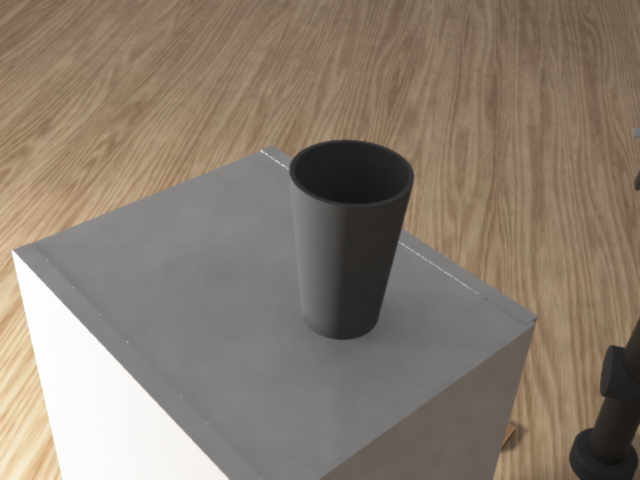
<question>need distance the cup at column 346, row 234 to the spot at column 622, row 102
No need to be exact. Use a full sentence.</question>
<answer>The vector from the cup at column 346, row 234 to the spot at column 622, row 102 has a length of 1.8m.</answer>
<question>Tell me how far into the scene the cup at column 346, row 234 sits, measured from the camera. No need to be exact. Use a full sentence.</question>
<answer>Measured from the camera, the cup at column 346, row 234 is 0.5m away.</answer>
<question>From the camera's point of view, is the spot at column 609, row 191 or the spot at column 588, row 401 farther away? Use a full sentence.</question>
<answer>Checking the spot at column 588, row 401 against the spot at column 609, row 191, the farther from the camera turns out to be the spot at column 609, row 191.</answer>
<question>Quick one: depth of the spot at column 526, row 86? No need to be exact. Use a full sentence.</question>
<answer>The camera sees the spot at column 526, row 86 at a depth of 2.1m.</answer>
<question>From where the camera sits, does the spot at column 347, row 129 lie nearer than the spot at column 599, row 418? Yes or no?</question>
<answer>no</answer>
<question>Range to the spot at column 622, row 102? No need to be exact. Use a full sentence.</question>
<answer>The spot at column 622, row 102 has a depth from the camera of 2.1m.</answer>
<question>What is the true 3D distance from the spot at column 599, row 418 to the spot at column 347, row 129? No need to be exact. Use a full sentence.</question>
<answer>As the crow flies, the spot at column 599, row 418 to the spot at column 347, row 129 is 1.0m.</answer>
